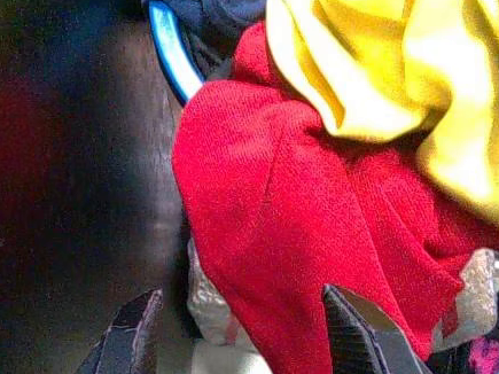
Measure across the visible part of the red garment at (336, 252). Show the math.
Actual size: about 13.9 cm
Endpoints: (180, 121), (431, 332)
Size in the image = sqrt((431 - 180)^2 + (332 - 121)^2) = 328 px
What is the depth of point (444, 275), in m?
0.173
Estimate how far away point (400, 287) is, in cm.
17.7
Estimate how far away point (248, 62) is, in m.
0.211
